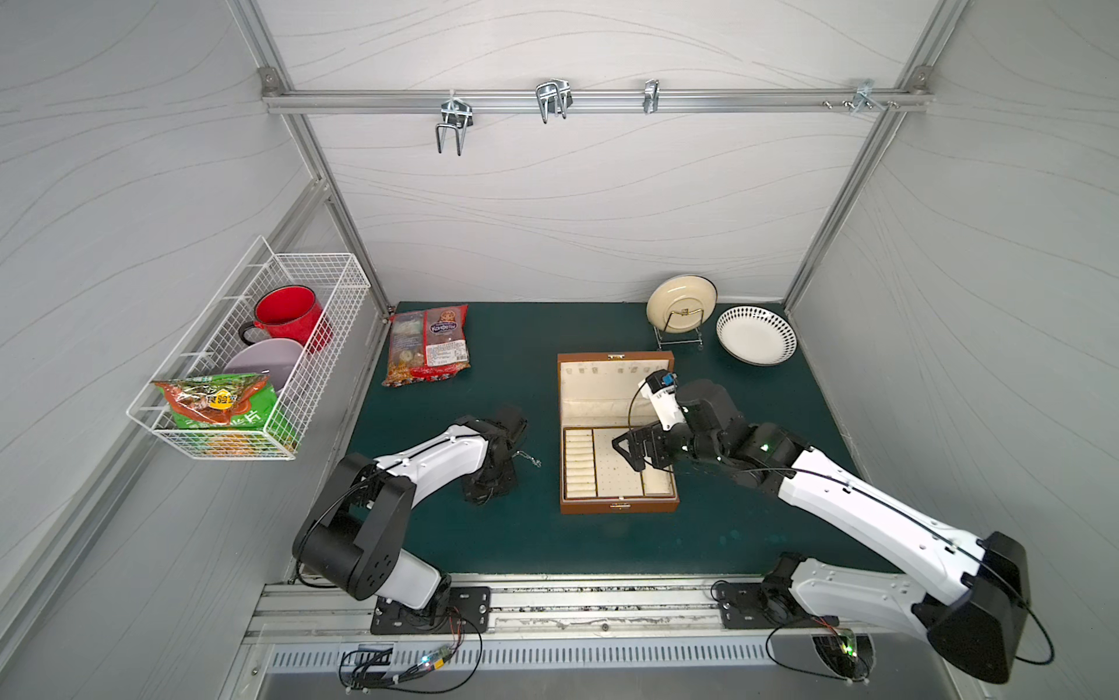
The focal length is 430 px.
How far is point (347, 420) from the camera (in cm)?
105.4
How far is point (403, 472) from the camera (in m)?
0.49
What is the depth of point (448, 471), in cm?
56.4
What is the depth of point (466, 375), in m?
1.08
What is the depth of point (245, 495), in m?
0.73
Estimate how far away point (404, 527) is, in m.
0.47
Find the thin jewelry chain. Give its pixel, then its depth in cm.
(538, 464), 93.0 cm
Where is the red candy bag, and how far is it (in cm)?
(427, 344), 108.1 cm
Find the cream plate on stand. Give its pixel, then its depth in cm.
(679, 304), 103.0 cm
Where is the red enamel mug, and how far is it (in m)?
(292, 311), 0.666 m
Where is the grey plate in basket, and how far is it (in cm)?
(282, 354), 63.9 cm
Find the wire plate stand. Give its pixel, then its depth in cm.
(697, 342), 112.1 cm
